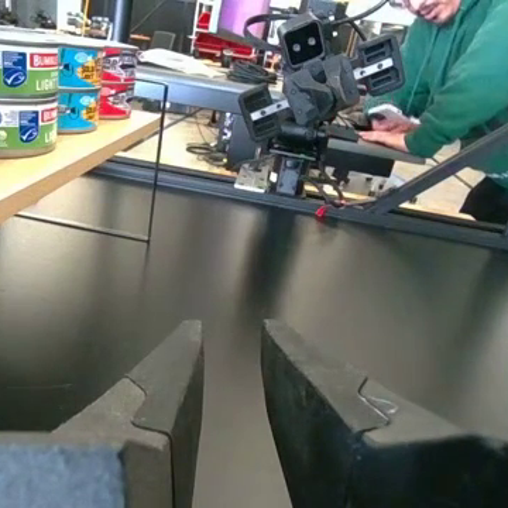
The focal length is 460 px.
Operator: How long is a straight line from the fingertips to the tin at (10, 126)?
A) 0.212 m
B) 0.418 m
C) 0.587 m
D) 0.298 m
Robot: A
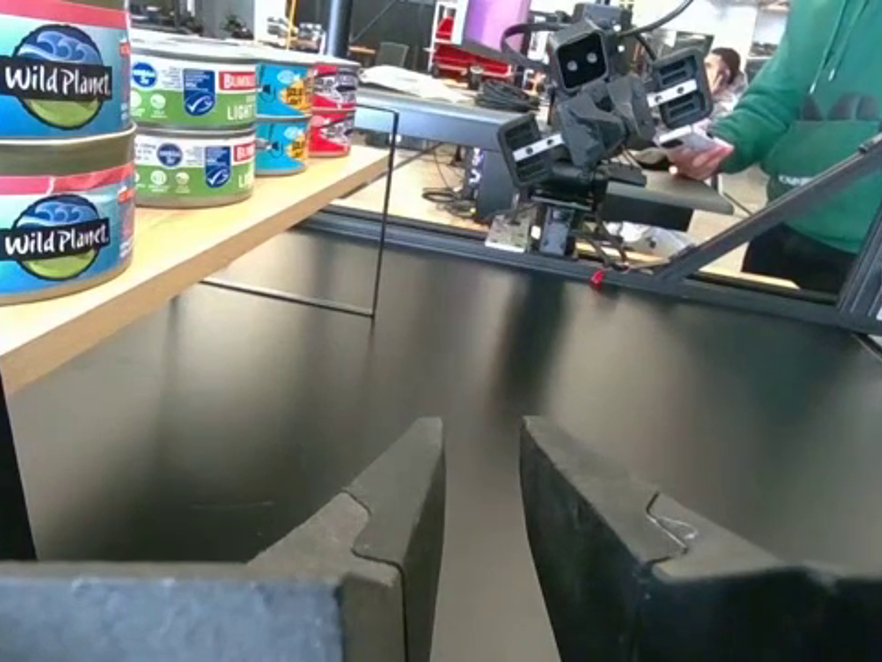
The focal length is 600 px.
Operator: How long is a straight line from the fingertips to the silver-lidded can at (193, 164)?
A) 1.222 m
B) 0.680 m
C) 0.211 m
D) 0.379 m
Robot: C
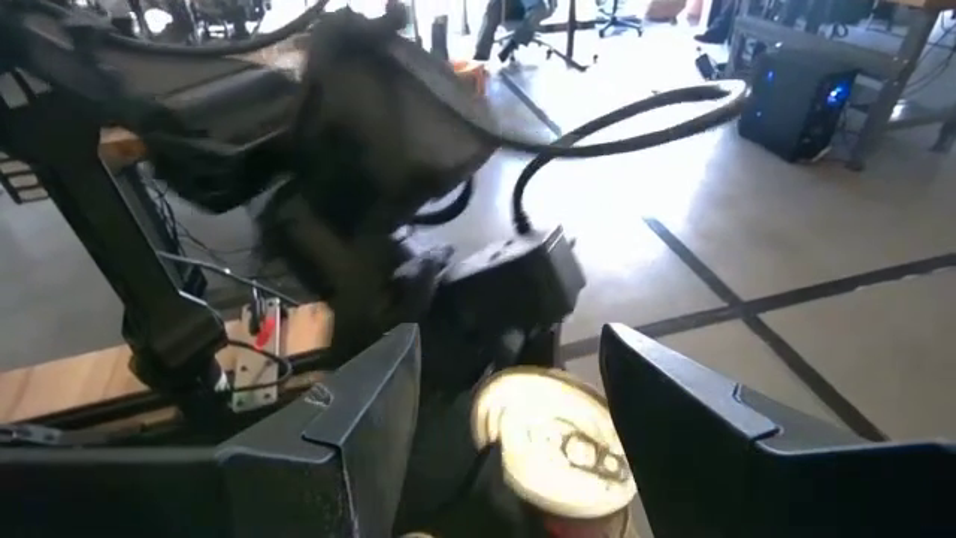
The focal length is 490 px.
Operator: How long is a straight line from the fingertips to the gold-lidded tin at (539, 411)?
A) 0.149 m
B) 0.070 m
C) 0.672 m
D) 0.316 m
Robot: A
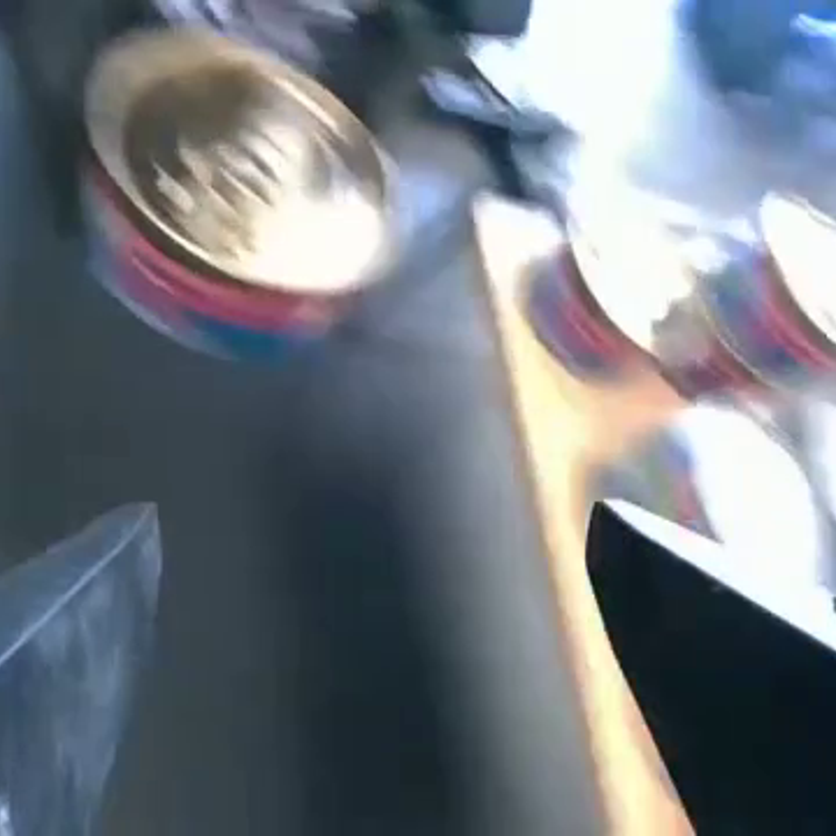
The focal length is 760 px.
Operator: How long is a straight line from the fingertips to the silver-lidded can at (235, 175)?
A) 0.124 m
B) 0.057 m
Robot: A
